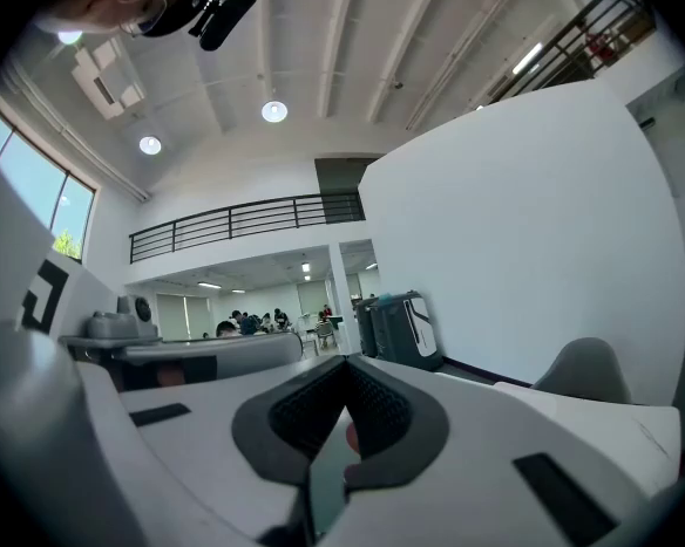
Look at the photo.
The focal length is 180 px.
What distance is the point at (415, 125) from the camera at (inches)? The depth is 183.5 in.
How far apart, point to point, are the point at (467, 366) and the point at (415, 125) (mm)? 6857 mm or so.
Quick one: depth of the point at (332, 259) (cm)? It's 393.1 cm away.
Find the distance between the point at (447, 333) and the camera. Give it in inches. 82.8 in from the camera.
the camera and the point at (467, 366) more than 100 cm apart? Yes.
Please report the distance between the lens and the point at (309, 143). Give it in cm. I'd say 425.3 cm.
